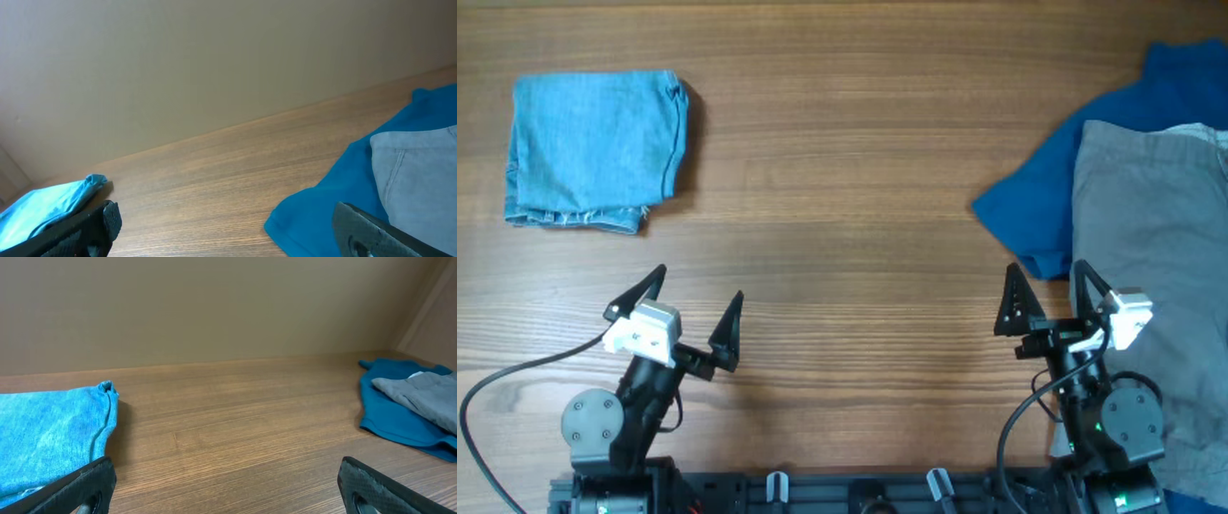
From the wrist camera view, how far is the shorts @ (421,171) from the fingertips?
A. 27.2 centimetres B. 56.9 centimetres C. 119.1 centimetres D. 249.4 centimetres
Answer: A.
